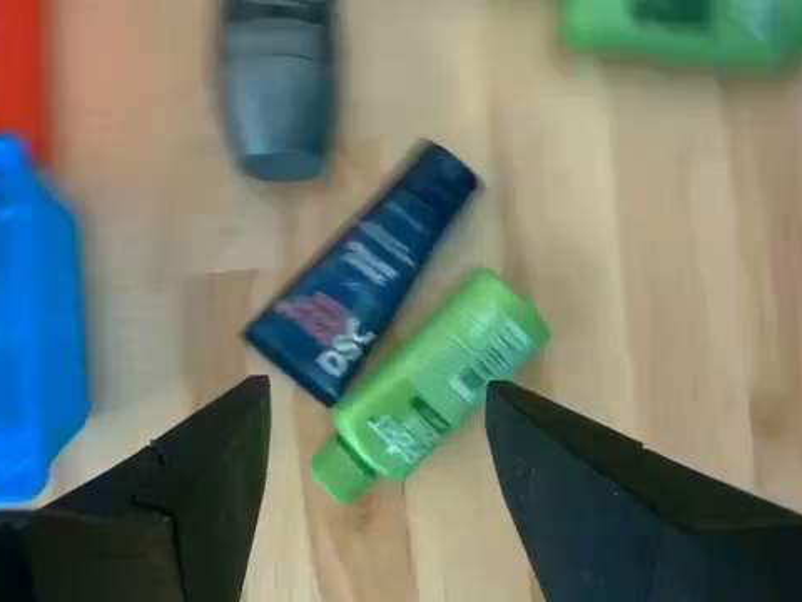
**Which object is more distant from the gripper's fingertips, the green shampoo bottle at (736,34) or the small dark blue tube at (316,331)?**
the green shampoo bottle

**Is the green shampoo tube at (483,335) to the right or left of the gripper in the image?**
right

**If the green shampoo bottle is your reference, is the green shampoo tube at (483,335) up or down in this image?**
down

